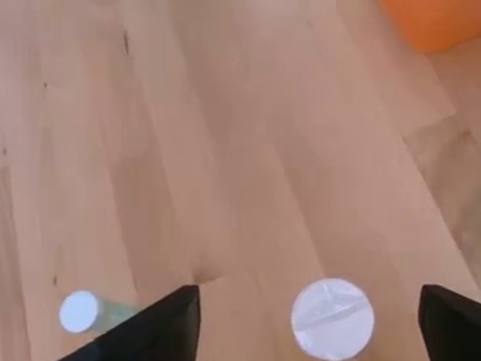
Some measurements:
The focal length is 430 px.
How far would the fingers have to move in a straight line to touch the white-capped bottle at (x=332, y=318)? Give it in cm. 13.1 cm.
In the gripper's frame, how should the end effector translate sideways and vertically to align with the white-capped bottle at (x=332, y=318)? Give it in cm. Right 2.3 cm; down 7.1 cm.
